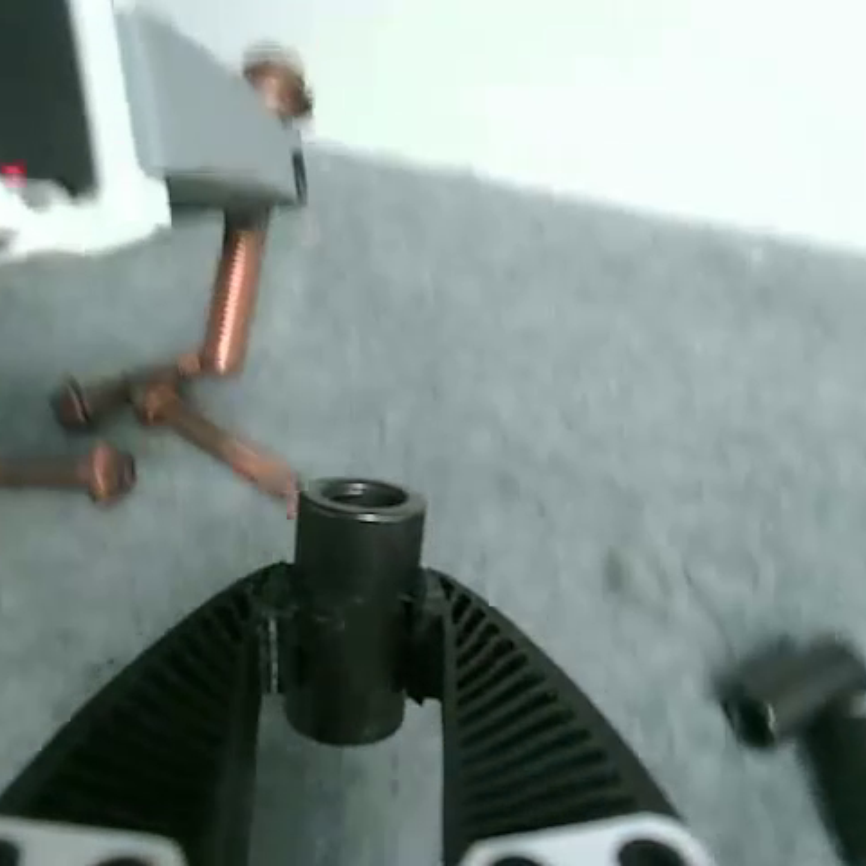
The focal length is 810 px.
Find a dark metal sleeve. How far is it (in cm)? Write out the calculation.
Pixel: (356, 576)
Endpoints: (292, 606), (404, 618)
Size in pixels = √((404 - 292)² + (618 - 606)²) = 113 px
Real size ≈ 1.6 cm
Depth = focal length · real size / size in pixels = 810 · 1.6 / 113 = 11.5 cm
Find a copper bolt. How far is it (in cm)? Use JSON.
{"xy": [103, 473], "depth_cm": 26.5}
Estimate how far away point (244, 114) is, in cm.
14.8
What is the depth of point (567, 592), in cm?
24.4
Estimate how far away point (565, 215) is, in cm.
42.4
